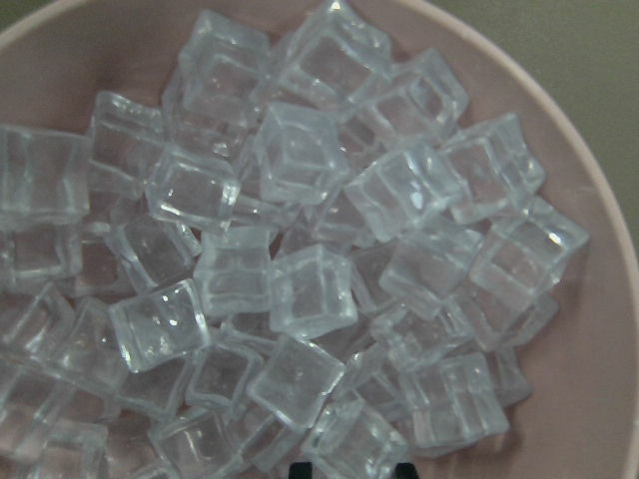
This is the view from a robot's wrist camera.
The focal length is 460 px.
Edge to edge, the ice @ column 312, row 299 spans 2.6 cm.
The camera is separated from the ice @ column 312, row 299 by 15.1 cm.
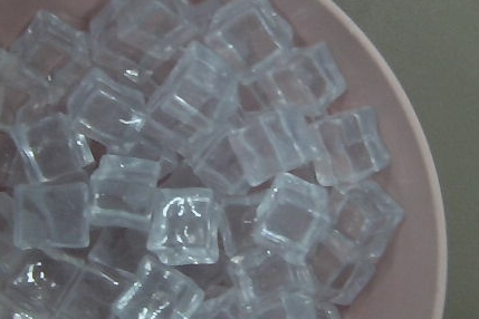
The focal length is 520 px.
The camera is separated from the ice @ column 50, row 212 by 18.7 cm.
